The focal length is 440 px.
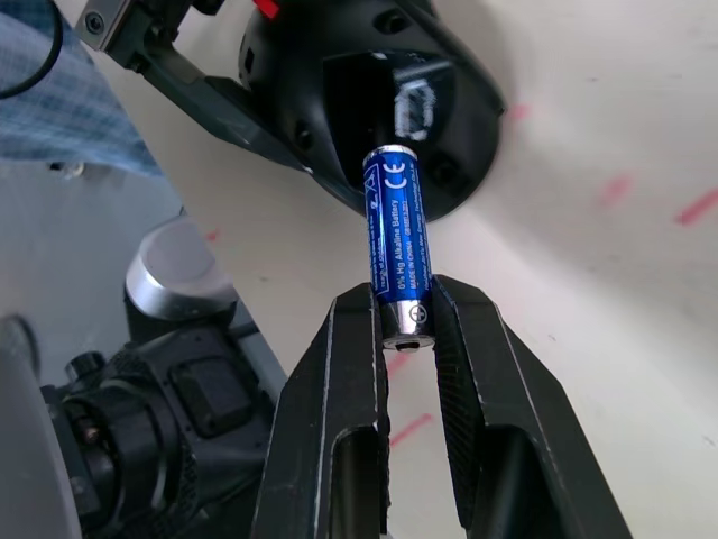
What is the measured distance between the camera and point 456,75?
11.9 centimetres

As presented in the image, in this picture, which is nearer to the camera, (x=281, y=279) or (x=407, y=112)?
(x=407, y=112)

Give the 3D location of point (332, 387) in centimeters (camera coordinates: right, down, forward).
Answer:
(-0.4, 1.8, 6.4)

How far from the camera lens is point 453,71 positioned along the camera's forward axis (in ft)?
0.388

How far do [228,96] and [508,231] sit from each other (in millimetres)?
98

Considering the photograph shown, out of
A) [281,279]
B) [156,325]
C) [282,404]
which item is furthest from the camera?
[156,325]

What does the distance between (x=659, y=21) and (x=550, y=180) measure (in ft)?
0.155

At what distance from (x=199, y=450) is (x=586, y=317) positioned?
25.5cm

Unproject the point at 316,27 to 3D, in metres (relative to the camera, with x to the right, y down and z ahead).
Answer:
(-0.012, -0.069, 0.127)

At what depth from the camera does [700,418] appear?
110 mm

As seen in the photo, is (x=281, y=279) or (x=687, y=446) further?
(x=281, y=279)

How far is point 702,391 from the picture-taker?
10.9 cm

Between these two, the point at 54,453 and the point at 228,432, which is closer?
the point at 54,453

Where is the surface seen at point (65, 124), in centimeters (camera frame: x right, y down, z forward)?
(-42.2, -20.5, 62.6)

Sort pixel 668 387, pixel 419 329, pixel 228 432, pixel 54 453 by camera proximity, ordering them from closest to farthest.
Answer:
pixel 419 329 < pixel 668 387 < pixel 54 453 < pixel 228 432

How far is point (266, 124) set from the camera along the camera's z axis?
0.146 metres

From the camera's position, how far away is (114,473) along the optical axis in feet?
0.840

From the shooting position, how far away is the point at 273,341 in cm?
17.3

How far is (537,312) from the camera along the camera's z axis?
12.8 cm

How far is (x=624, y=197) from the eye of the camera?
118 mm

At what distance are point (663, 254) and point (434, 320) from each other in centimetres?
6.9

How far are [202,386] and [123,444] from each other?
60 mm

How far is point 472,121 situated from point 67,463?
25.9 centimetres
